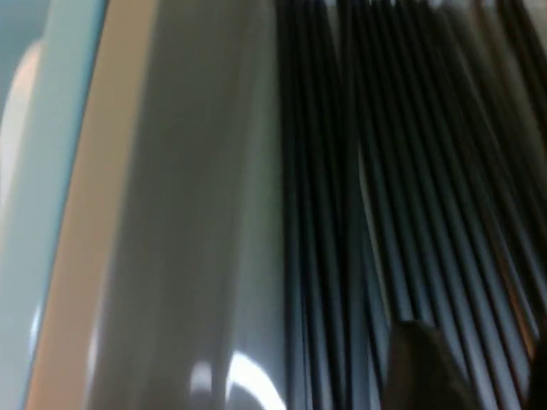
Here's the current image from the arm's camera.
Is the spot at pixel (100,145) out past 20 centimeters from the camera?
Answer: No.
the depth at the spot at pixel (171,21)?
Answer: The spot at pixel (171,21) lies at roughly 17.3 centimeters from the camera.
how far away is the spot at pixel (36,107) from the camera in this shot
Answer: The camera's distance to the spot at pixel (36,107) comes out to 14.9 centimeters.
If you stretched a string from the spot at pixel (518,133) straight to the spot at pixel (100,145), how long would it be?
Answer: distance from the spot at pixel (518,133) to the spot at pixel (100,145) is roughly 15.8 centimeters
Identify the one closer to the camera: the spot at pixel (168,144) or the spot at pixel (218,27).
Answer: Looking at the spot at pixel (168,144) and the spot at pixel (218,27), the camera sits closer to the spot at pixel (168,144).
